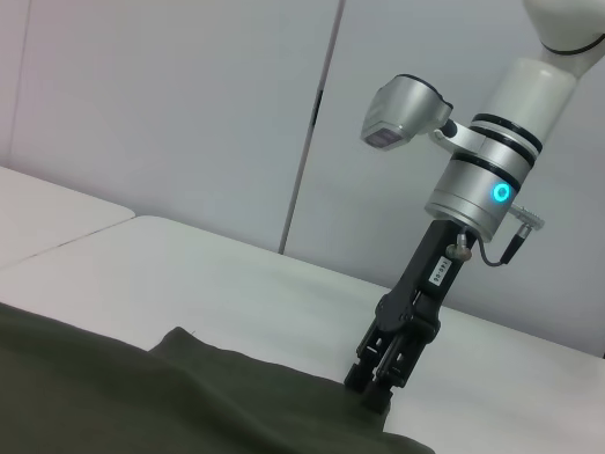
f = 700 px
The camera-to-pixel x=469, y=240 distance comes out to 499 mm.
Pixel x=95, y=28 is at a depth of 839 mm.
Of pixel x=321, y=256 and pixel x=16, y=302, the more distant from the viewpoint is pixel x=321, y=256.
